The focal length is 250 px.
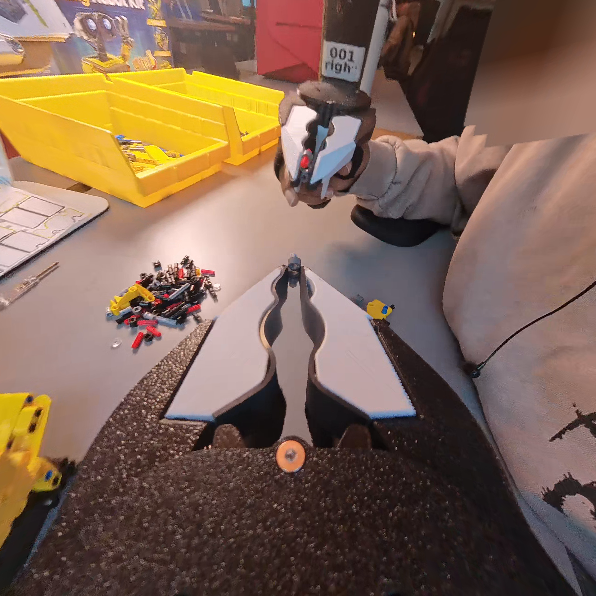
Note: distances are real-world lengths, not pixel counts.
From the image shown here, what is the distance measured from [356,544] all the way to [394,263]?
1.150ft

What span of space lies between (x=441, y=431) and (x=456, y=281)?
0.867ft

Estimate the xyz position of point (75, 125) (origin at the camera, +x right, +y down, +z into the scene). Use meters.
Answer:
(-0.271, -0.210, 0.305)

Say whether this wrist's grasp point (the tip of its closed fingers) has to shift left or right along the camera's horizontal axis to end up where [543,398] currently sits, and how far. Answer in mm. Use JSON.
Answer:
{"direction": "right", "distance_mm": 176}

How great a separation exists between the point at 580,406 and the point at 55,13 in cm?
60.6

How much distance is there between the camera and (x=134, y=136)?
0.526 meters

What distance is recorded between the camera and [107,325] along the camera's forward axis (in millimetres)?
237

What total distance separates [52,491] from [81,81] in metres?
0.643

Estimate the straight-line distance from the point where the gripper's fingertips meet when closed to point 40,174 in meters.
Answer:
0.520

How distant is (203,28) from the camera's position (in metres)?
2.073

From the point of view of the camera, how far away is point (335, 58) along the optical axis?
24.0 cm

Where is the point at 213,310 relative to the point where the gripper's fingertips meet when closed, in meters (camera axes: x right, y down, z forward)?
(-0.089, 0.027, 0.111)

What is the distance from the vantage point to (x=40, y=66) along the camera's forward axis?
0.926ft

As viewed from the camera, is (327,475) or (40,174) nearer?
(327,475)

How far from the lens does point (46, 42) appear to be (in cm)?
28.6

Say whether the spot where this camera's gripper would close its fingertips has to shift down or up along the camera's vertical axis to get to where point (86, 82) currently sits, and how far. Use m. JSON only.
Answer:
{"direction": "up", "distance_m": 0.382}

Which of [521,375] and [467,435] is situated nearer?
[467,435]

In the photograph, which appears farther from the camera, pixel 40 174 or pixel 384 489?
pixel 40 174

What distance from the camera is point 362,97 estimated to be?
24.6 cm

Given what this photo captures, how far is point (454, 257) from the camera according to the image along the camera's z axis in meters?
0.296

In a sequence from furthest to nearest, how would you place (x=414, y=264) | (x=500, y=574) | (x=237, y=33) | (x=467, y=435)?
(x=237, y=33)
(x=414, y=264)
(x=467, y=435)
(x=500, y=574)

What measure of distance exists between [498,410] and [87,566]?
0.262m

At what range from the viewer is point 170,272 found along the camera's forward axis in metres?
0.288

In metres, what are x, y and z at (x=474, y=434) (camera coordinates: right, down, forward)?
(0.042, 0.033, 0.060)

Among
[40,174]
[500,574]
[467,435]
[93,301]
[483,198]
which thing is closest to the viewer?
[500,574]

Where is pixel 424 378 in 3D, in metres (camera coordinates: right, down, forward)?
(0.037, 0.024, 0.074)

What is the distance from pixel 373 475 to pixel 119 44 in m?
0.780
